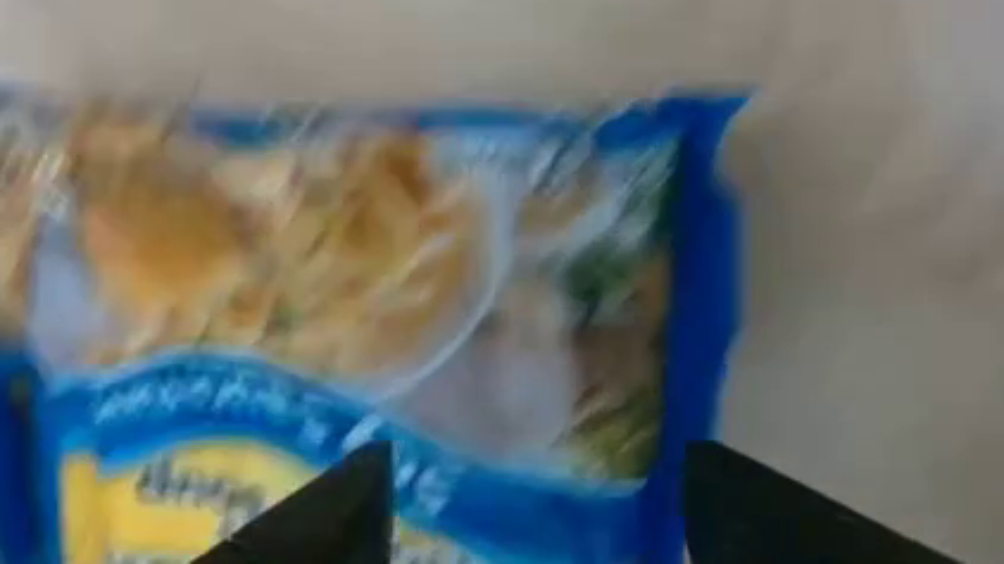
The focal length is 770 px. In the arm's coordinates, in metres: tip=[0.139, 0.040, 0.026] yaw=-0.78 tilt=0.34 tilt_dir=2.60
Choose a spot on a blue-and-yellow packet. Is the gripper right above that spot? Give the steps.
Blue-and-yellow packet: pixel (386, 336)
Spot straight below the gripper: (543, 447)
Offset right in the image: about -0.025 m
Offset up in the image: about 0.014 m
Image right, in the arm's axes = (cos(yaw), sin(yaw)) = (cos(-0.78), sin(-0.78)) = (0.711, -0.703)
Image up, in the arm's axes = (-sin(yaw), cos(yaw)) = (0.703, 0.711)
Move = offset right * image right + offset up * image up = -0.025 * (0.711, -0.703) + 0.014 * (0.703, 0.711) = (-0.008, 0.028) m
Goal = tip + move = (0.139, 0.040) + (-0.008, 0.028) = (0.131, 0.068) m
Distance to move = sqrt((-0.008)^2 + 0.028^2) = 0.029 m
Lined up (within 0.02 m)? 0.029 >= 0.02, so no
